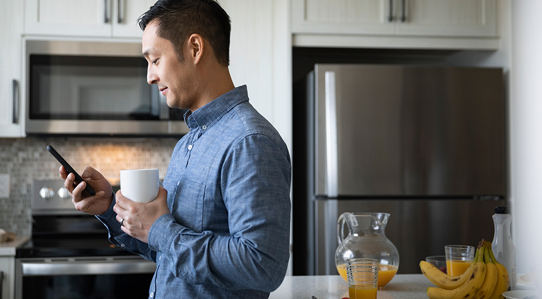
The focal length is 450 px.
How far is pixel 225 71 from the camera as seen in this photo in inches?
37.3

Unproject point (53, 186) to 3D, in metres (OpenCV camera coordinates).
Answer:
(-1.10, 0.19, 2.29)

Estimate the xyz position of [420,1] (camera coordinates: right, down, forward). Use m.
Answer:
(0.72, -0.71, 2.18)

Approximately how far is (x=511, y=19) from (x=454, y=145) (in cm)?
67

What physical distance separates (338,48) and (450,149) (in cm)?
80

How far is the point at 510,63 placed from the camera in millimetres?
2145

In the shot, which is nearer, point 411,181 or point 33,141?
point 411,181

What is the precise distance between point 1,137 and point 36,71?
1.17ft

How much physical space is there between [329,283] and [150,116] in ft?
4.14

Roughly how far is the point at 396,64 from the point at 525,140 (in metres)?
0.86

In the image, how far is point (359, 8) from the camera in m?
2.16

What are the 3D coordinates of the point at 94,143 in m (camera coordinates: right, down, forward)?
(-0.96, -0.03, 2.47)

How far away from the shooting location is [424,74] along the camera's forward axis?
2.05m

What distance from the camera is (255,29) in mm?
2262

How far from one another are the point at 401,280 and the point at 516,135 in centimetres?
112

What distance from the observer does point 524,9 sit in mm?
2117

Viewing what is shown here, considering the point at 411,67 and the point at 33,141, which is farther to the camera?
the point at 33,141

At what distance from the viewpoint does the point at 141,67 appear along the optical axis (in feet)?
7.17

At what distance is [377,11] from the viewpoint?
2168 millimetres

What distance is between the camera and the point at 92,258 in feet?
6.44
